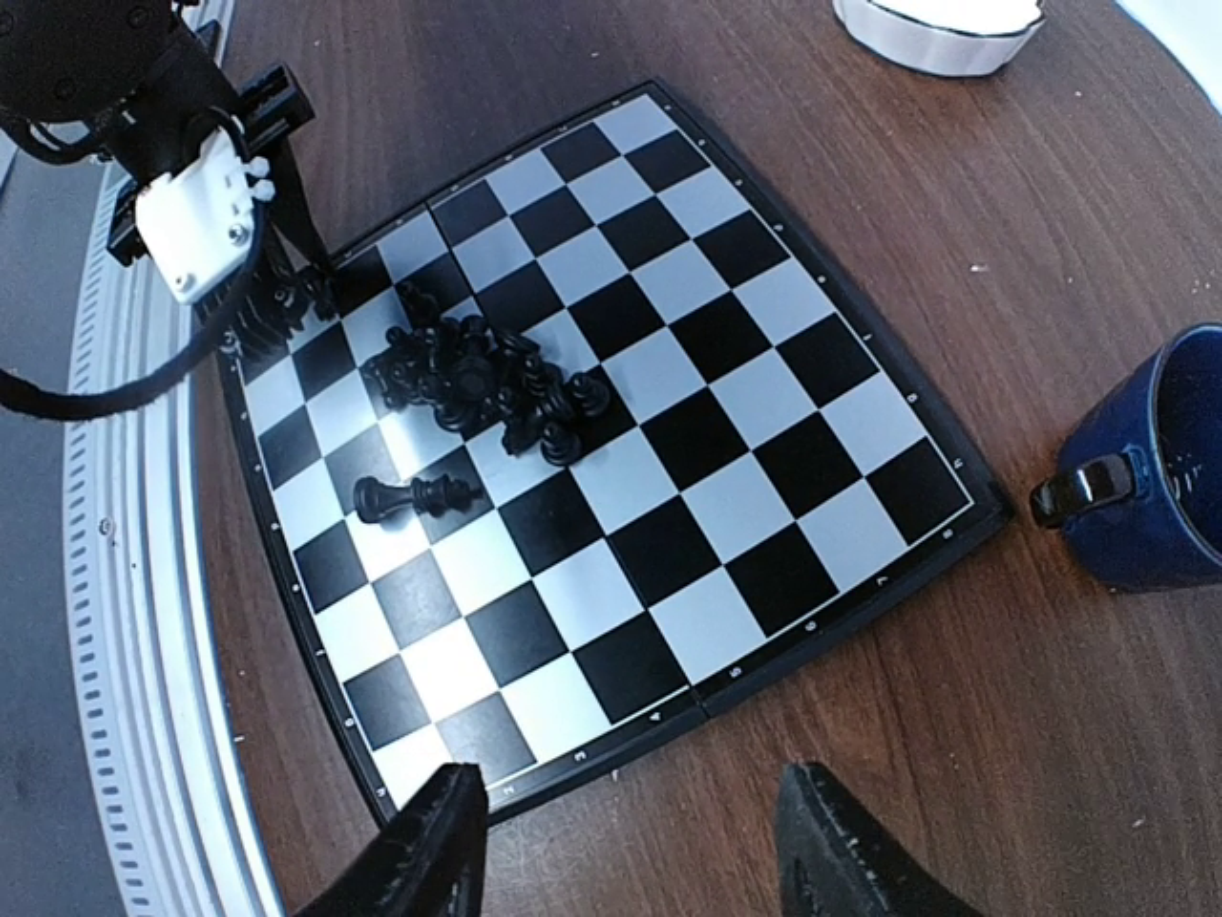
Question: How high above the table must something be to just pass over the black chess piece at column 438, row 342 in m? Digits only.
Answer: 0.036

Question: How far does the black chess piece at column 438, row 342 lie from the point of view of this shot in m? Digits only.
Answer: 0.257

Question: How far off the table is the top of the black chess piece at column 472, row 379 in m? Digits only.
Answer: 0.041

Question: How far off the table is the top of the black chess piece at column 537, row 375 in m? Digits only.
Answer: 0.035

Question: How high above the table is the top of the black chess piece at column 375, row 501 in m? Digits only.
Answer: 0.035

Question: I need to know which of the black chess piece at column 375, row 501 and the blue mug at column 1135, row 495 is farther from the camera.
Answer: black chess piece

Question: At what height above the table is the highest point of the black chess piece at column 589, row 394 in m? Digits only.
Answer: 0.030

